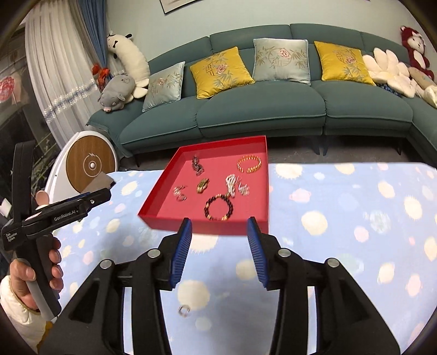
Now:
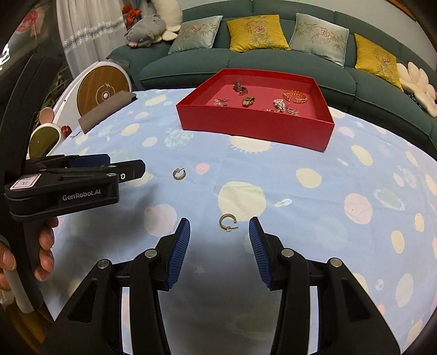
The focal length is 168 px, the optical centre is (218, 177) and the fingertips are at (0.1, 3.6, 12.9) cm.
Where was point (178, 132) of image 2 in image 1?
[147, 231]
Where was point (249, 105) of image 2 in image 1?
[203, 191]
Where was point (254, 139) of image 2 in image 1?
[204, 235]
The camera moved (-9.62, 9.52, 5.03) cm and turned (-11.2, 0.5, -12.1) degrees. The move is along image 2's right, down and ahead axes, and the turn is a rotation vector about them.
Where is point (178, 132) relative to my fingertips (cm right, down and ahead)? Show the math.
Same point in image 1: (147, 231)
Lens distortion: too large to triangulate
Depth by eye ~ 27.9 cm
Right of the camera ~ -7.0 cm
Down from the camera ~ -7.8 cm
From the fingertips = (right, down, depth) - fingertips = (-7.0, -7.8, 27.9) - (0.1, 3.6, 12.9) = (-7.1, -11.4, 15.0) cm
If I closed now, would that point be between the fingertips? no
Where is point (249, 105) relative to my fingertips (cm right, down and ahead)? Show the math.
Same point in image 1: (203, 191)
Lens distortion: too large to triangulate
Depth by eye ~ 31.7 cm
Right of the camera ~ 6.2 cm
Down from the camera ~ -14.5 cm
From the fingertips = (right, down, depth) - fingertips = (6.2, -14.5, 31.7) - (0.1, 3.6, 12.9) = (6.1, -18.1, 18.8) cm
If I closed now, would that point be between the fingertips? no
